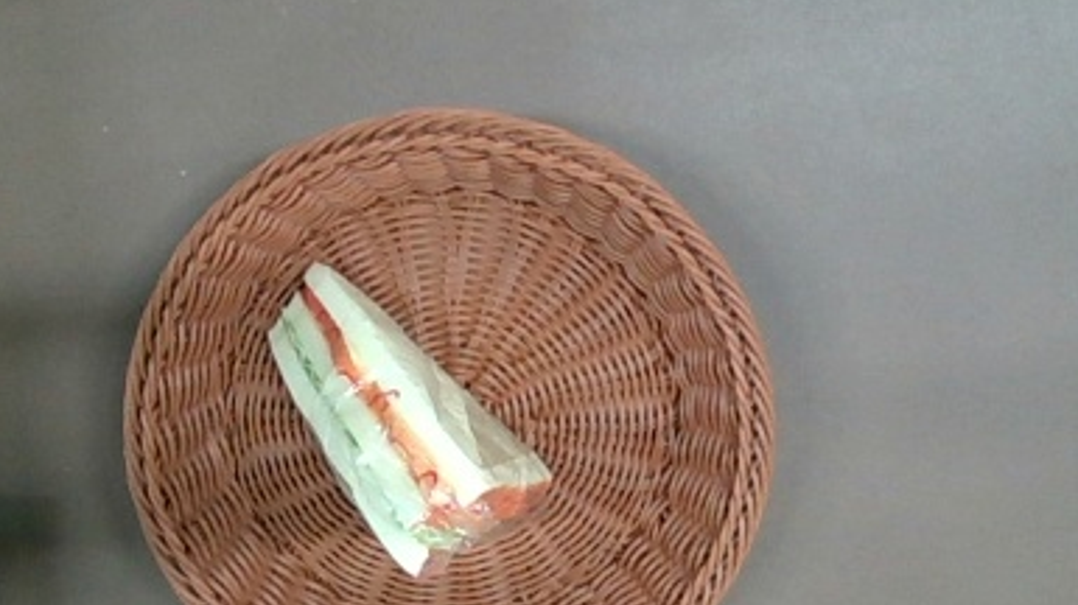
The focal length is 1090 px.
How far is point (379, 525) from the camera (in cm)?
42.6
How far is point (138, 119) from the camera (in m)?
0.519
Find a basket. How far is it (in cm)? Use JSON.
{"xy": [623, 550], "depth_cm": 53.6}
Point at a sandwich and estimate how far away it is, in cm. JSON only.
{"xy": [396, 427], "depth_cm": 43.6}
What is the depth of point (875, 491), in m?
0.548
